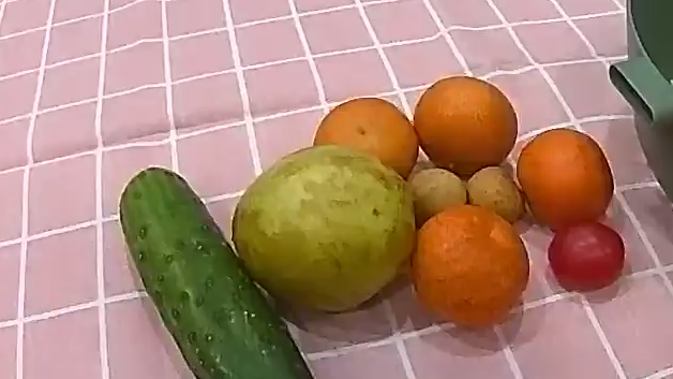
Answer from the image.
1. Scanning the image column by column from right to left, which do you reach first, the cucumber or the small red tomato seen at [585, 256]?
the small red tomato
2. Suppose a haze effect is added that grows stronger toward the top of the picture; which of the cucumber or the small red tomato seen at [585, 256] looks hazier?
the small red tomato
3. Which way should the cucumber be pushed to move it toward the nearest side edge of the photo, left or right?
left
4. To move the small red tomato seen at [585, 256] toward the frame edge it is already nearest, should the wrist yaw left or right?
left
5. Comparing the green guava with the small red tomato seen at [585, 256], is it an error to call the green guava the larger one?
no
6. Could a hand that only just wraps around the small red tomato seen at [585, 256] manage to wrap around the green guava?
no
